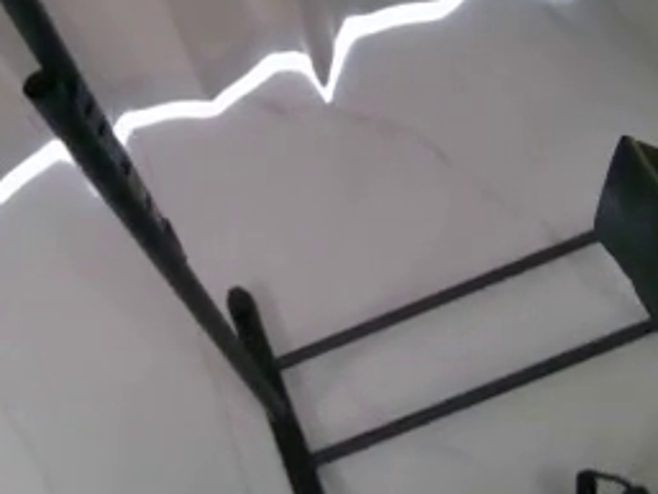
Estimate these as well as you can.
Is the surface at column 188, row 444 located more distant from the camera compared to the surface at column 200, row 78?
no
How far is the surface at column 188, row 444 to the surface at column 1, row 213?
0.52 m
Checking: how far is the surface at column 1, row 213 from my camera right now?
1.34 m
Depth estimate for the surface at column 190, row 188, please.
1.32 m
Compared with the surface at column 346, row 239, is the surface at column 101, row 157 farther from the camera?
no
Give the 3D distance separating the surface at column 101, row 157 and the surface at column 346, row 239.
0.76 m
What's the depth to the surface at column 221, row 362?
1.18 m
